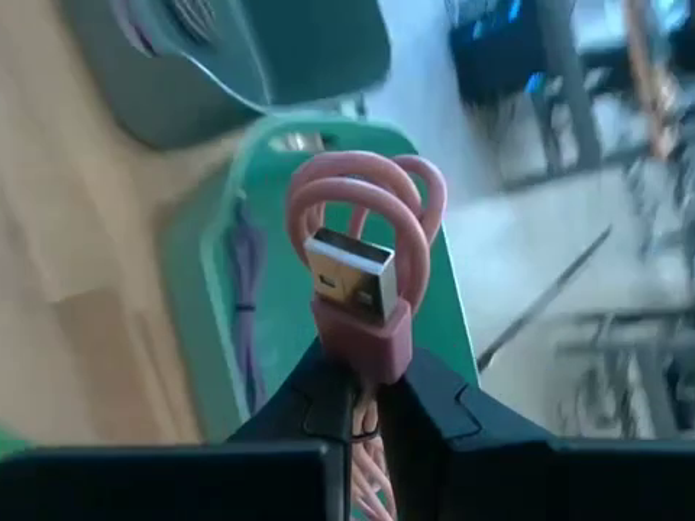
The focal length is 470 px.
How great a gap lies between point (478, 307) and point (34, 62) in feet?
7.80

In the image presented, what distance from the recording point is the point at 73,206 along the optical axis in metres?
0.28

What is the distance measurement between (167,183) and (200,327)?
115mm

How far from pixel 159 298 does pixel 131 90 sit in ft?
0.44

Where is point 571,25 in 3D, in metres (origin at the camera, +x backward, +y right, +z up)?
(-2.290, 1.070, 1.130)

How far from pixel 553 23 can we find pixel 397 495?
2.71m

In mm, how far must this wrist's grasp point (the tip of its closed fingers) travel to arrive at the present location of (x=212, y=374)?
200

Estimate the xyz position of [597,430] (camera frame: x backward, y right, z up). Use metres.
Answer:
(-3.420, 1.778, -1.215)

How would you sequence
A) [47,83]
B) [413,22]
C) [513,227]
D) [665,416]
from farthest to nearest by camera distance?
1. [665,416]
2. [513,227]
3. [413,22]
4. [47,83]

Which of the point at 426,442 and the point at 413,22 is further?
the point at 413,22

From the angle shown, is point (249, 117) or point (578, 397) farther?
point (578, 397)

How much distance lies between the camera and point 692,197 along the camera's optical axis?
10.460ft

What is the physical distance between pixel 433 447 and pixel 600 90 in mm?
3113

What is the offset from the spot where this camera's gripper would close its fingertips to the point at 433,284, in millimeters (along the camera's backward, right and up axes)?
(-263, 62, 0)

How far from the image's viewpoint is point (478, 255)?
2.53 m

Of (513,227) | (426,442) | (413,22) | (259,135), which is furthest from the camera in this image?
(513,227)

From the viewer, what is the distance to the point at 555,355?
123.77 inches

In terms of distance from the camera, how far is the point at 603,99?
268.3 centimetres

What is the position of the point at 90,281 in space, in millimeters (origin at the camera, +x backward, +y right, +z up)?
(-280, -159, -13)

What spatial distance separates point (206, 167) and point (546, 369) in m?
3.09

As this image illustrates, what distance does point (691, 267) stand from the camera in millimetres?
3454

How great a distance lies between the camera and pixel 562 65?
2.33m

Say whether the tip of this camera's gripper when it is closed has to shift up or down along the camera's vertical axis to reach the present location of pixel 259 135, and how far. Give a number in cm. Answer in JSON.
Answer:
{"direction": "up", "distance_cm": 8.3}

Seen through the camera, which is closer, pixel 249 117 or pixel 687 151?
pixel 249 117

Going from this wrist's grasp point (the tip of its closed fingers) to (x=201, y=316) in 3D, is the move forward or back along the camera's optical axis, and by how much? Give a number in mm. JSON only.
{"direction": "forward", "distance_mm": 164}

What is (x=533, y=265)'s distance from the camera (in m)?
3.06

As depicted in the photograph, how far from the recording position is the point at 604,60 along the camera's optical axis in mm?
2592
